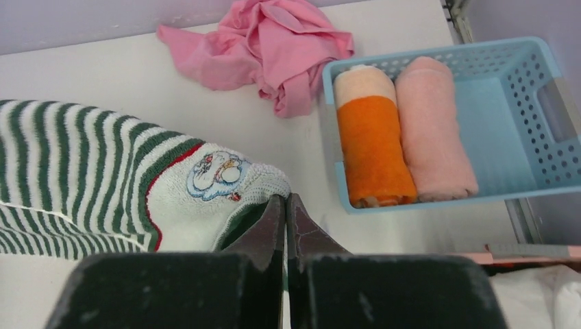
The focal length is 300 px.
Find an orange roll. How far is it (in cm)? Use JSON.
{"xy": [380, 181], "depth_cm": 33.6}
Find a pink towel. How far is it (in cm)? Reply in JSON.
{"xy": [436, 157], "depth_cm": 34.7}
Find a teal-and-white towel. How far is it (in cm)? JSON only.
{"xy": [154, 199], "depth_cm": 16.2}
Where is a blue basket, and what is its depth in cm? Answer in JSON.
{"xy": [513, 94], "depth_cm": 43.4}
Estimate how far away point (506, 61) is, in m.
0.43
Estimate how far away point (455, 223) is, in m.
0.41
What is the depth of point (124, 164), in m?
0.17
